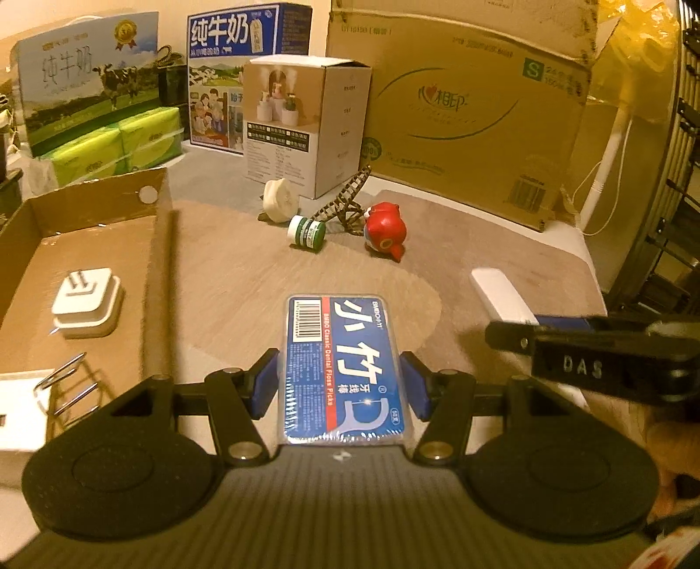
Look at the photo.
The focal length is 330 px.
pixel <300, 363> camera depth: 131 mm
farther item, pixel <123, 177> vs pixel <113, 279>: pixel <123, 177>
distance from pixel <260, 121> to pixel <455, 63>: 282 mm
